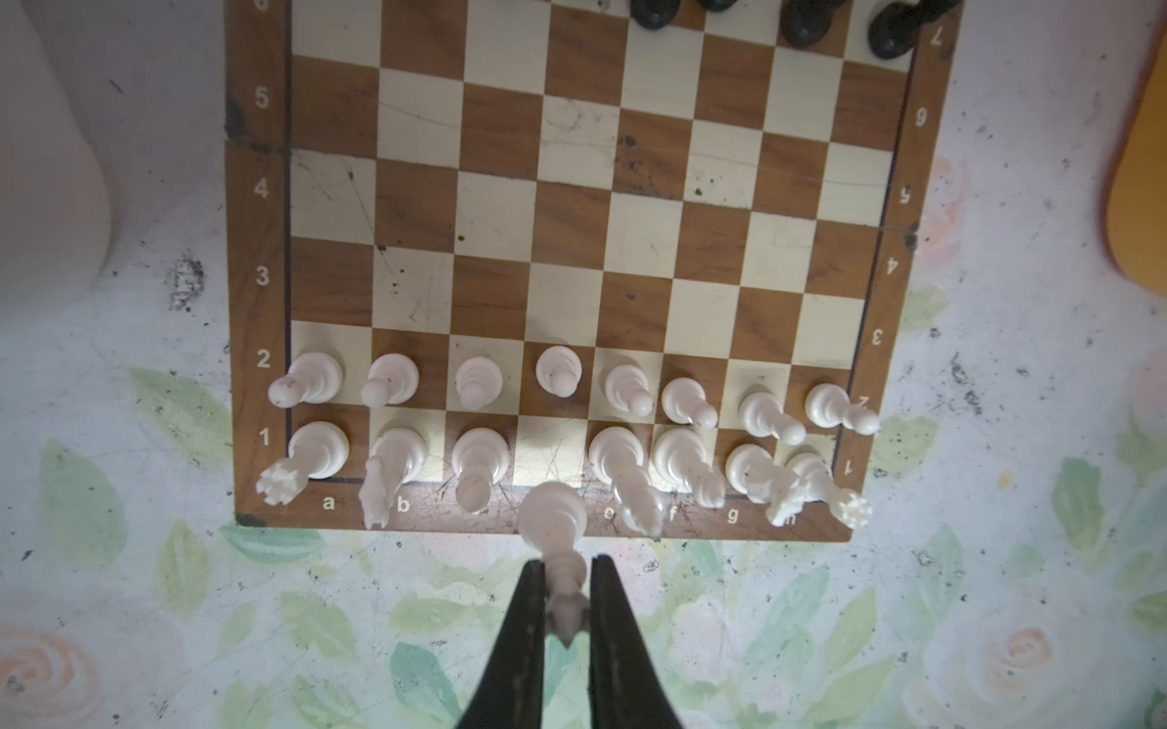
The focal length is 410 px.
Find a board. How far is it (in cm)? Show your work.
Position in the image: (512, 178)
Edges: (228, 267), (910, 267)
Size in the image = 910 − 228 = 682 px
Physical size ≈ 24.0 cm
Distance = focal length × physical size / size in the image = 410 × 24.0 / 682 = 14.4 cm
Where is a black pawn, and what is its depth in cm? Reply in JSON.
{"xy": [893, 34], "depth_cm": 13.8}
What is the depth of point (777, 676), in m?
0.20
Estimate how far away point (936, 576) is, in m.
0.20
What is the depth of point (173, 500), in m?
0.15
